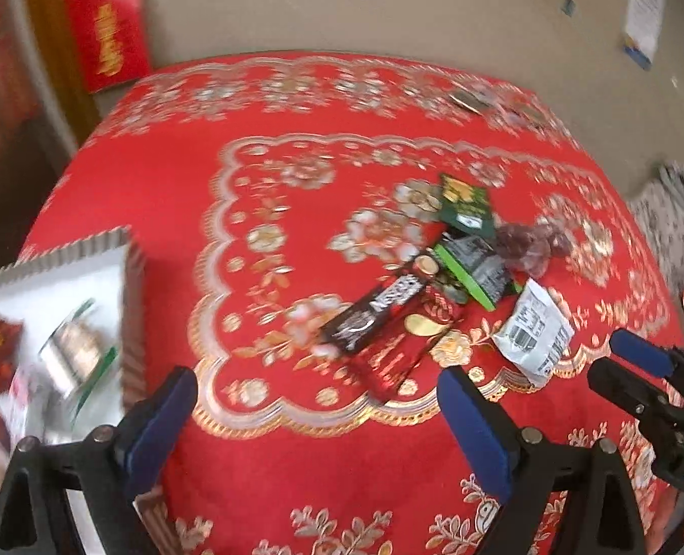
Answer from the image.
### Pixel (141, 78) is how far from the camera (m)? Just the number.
0.408

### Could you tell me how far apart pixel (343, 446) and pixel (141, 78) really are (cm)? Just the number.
66.0

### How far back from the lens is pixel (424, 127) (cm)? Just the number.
34.6

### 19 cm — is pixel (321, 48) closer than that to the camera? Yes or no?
No

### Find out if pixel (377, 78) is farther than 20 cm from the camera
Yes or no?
Yes

